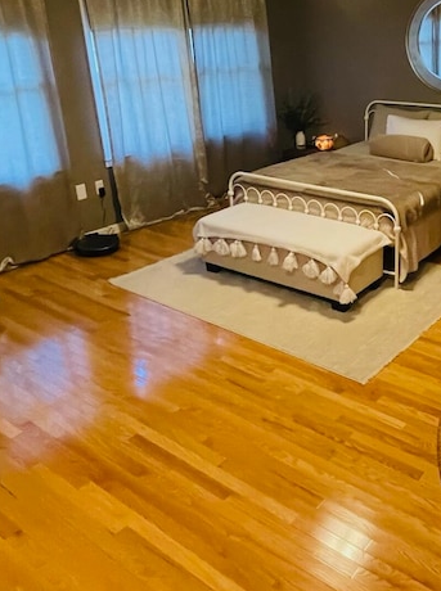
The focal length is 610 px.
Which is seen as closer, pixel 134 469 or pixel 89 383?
pixel 134 469

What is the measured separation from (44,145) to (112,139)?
2.12ft

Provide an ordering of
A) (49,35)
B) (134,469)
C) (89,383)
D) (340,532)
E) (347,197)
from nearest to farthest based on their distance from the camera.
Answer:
(340,532) < (134,469) < (89,383) < (347,197) < (49,35)

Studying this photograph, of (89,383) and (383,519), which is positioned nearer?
(383,519)

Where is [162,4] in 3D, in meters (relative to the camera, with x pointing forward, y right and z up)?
(5.41, -0.46, 2.31)

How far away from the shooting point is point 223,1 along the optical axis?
5886mm

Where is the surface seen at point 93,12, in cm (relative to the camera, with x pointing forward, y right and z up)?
(499, -94, 207)

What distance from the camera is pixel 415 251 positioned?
4008 mm

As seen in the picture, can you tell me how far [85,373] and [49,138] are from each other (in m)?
2.30

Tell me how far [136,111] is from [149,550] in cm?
411

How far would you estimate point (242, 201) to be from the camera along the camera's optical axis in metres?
4.76

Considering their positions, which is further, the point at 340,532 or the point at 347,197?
the point at 347,197

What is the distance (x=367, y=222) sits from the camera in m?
3.96

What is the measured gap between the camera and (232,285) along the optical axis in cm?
417

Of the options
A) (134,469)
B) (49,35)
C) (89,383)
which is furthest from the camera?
(49,35)

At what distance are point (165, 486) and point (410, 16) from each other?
15.9 feet

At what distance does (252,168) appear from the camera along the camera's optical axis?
6.54 meters

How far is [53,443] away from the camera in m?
2.68

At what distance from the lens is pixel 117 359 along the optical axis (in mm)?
3380

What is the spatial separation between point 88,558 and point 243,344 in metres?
1.65

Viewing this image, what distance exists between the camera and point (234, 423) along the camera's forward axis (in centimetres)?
274

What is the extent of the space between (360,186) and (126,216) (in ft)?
6.97

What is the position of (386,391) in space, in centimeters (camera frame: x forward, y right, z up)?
(291, 80, -46)
